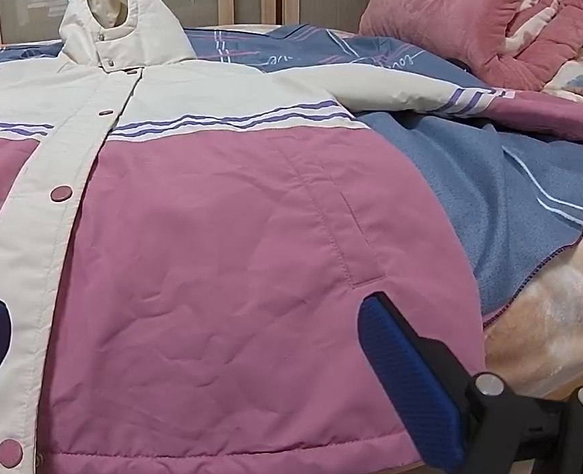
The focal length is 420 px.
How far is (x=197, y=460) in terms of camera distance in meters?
0.178

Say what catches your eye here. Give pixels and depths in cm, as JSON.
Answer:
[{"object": "rolled pink quilt", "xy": [484, 9], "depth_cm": 73.4}, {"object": "blue blanket", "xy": [498, 171], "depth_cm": 33.4}]

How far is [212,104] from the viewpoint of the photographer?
1.306ft

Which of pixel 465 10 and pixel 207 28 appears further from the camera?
pixel 207 28

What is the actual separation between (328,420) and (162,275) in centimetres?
11.6

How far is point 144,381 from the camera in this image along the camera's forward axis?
0.187 meters

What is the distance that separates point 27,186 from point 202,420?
19.1cm

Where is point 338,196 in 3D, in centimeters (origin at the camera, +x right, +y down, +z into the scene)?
(3.2, -2.6, 27.5)

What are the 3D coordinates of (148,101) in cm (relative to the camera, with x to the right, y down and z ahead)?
(-14.9, -14.4, 40.7)

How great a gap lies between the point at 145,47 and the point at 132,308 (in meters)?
0.497

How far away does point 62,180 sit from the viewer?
248mm

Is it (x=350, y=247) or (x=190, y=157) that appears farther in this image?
(x=190, y=157)

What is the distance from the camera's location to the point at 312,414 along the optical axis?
7.74 inches

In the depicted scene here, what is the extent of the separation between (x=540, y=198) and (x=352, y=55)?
59.1 centimetres

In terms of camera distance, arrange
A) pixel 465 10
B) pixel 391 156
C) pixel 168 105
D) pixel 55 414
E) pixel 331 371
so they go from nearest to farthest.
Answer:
pixel 55 414, pixel 331 371, pixel 391 156, pixel 168 105, pixel 465 10

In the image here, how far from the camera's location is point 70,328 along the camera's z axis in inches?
7.39

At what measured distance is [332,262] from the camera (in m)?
0.240

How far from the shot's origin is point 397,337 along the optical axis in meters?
0.099
